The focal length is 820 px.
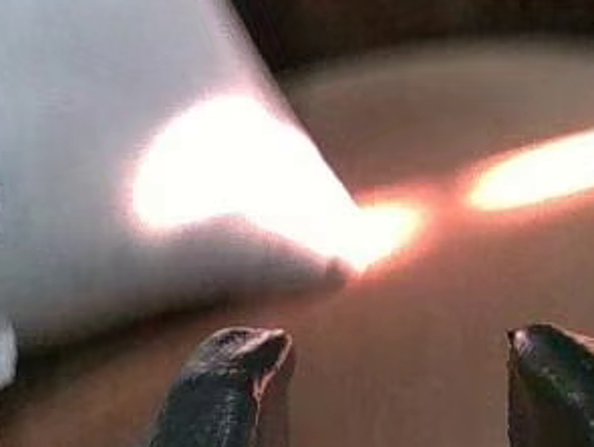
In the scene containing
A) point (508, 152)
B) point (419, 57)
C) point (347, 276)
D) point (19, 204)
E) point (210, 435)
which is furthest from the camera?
point (419, 57)

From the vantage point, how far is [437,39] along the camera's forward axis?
0.778 m

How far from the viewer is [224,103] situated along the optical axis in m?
0.399

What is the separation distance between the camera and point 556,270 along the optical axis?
1.305 feet

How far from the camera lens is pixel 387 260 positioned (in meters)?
0.416

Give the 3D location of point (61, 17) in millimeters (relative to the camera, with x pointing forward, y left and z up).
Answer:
(392, 108, 95)

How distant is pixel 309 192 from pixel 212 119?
58mm

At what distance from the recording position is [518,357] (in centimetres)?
9.4

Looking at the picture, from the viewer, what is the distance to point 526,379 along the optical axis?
9.1cm

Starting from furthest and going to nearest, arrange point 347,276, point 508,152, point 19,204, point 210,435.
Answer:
point 508,152 > point 347,276 > point 19,204 > point 210,435

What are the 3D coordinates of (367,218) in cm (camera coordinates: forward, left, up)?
(45.0, -3.9, 0.2)

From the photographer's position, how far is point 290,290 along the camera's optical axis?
40.7 cm

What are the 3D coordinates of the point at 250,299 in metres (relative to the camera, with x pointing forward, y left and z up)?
(0.406, 0.023, -0.038)

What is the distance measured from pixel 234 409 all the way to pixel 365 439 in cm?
28.7

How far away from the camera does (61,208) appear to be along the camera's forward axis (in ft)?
1.174

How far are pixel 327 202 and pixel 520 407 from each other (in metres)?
0.317

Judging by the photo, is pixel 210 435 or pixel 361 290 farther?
pixel 361 290

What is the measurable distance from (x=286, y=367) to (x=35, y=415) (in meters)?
0.324

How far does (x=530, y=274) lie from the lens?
398 mm

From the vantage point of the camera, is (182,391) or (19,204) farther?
(19,204)

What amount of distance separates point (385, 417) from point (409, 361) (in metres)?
0.030

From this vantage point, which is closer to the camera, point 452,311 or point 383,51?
point 452,311

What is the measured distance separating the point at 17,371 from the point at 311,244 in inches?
5.92
